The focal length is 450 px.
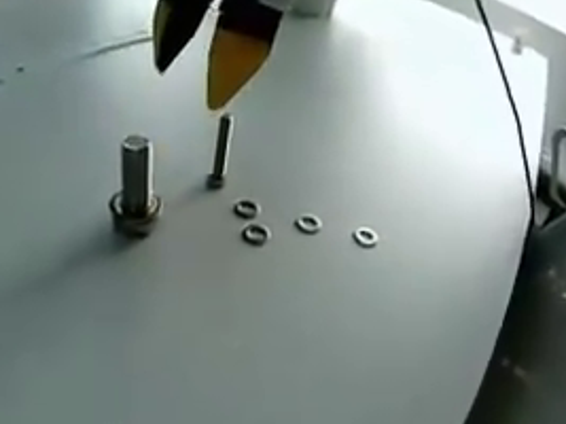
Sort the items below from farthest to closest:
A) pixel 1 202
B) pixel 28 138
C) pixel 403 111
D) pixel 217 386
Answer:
pixel 403 111 > pixel 28 138 > pixel 1 202 > pixel 217 386

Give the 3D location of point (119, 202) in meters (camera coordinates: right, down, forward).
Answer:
(-0.109, -0.007, 0.289)

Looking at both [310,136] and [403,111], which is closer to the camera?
[310,136]

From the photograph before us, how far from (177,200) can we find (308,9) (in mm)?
759

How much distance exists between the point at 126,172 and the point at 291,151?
190 millimetres

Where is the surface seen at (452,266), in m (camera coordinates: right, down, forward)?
(0.138, 0.040, 0.343)

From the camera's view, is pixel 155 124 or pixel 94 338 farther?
pixel 155 124

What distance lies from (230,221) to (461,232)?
209 mm

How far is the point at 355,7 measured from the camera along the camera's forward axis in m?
1.205

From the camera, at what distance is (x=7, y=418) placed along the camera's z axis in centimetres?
16.9

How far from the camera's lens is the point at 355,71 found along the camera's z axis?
2.229 ft

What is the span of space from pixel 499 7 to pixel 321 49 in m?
2.047

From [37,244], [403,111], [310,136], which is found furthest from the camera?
[403,111]

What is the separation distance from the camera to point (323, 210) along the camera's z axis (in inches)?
14.13

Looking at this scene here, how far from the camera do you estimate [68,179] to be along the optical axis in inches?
12.76

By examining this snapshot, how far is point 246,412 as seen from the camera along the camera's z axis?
210mm

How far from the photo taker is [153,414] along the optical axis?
19.6 cm

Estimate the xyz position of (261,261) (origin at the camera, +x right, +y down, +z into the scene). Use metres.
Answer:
(-0.014, 0.033, 0.298)

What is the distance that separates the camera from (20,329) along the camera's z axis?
21.1cm

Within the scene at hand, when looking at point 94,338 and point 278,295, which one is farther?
point 278,295

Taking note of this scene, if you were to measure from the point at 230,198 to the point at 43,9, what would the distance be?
0.700 m

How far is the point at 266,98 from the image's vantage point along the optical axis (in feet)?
1.696

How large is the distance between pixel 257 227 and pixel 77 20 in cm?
61.2
